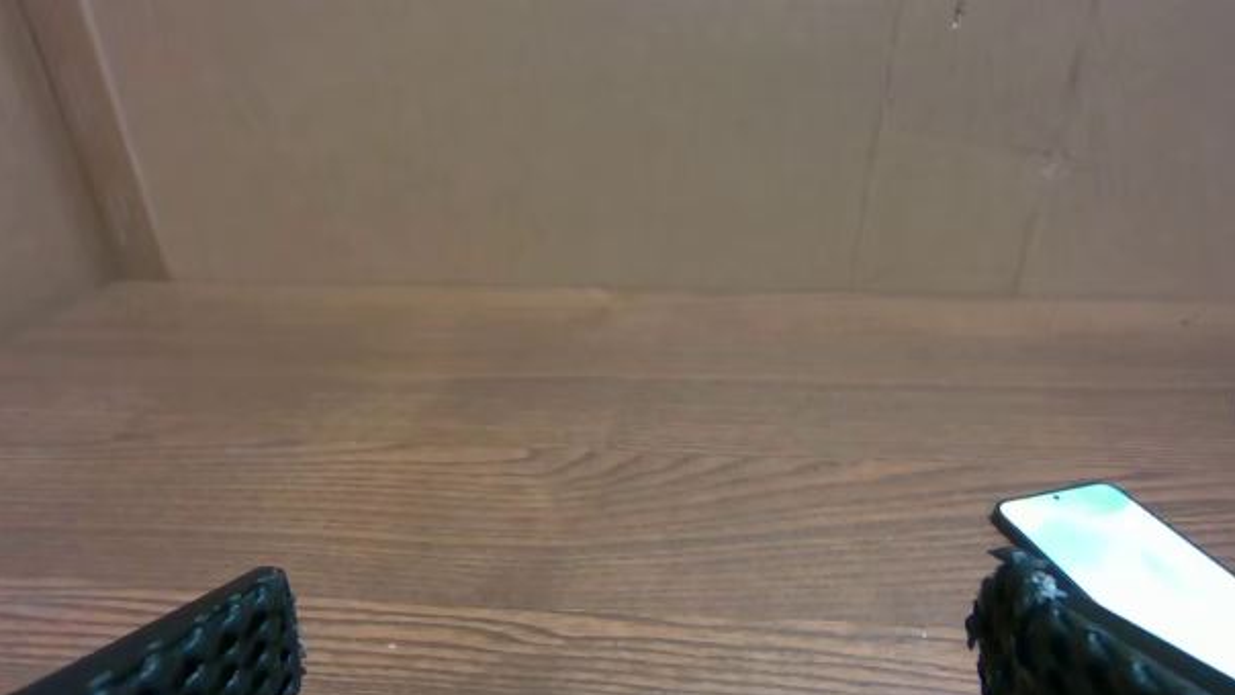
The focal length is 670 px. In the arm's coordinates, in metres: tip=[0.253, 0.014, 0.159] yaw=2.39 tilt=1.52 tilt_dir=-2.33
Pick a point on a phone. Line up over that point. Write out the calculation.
Phone: at (1137, 569)
Spot straight below the gripper: below the picture
Error right in the picture ~ 0.244 m
Error up in the picture ~ 0.155 m
Picture right, in the arm's axes = (cos(yaw), sin(yaw)) = (cos(2.39), sin(2.39)) = (-0.731, 0.683)
Picture up, in the arm's axes = (-sin(yaw), cos(yaw)) = (-0.683, -0.731)
Move = error right * picture right + error up * picture up = 0.244 * (-0.731, 0.683) + 0.155 * (-0.683, -0.731) = (-0.284, 0.053) m
New position = tip + move = (0.253, 0.014) + (-0.284, 0.053) = (-0.031, 0.067) m
Distance to move = sqrt((-0.284)**2 + 0.053**2) = 0.289 m
Lined up already (within 0.02 m)? 0.289 >= 0.02, so no
